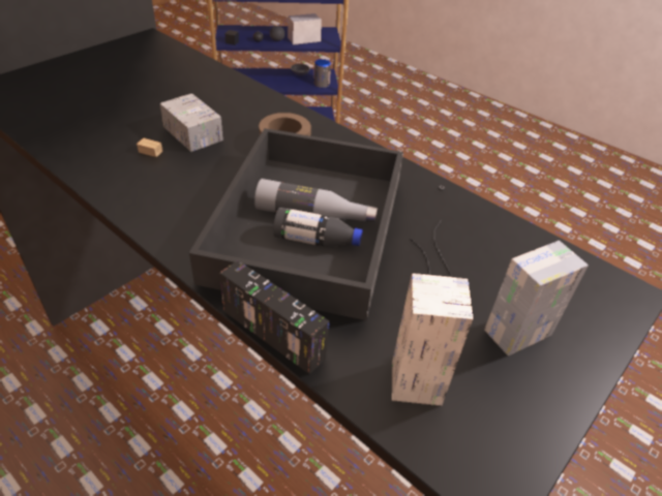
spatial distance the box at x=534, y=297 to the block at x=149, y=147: 0.85 m
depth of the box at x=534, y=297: 0.79 m
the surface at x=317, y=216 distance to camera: 1.01 m
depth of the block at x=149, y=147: 1.21 m
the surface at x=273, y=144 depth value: 1.20 m
